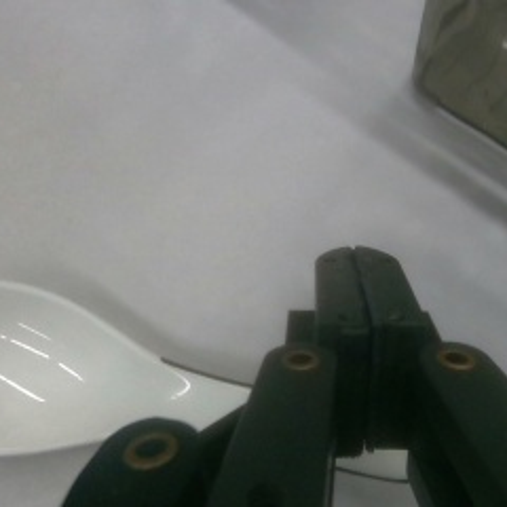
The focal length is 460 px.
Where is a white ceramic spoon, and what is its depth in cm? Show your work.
Location: (5, 374)
Edge pixels: (59, 298), (59, 446)
Span in pixels = 446 - 298 = 148 px
True span ≈ 3.9 cm
Distance = focal length · true span / span in pixels = 460 · 3.9 / 148 = 12.1 cm
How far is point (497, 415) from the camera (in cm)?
5.7
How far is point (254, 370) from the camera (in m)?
0.126
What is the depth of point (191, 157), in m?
0.150
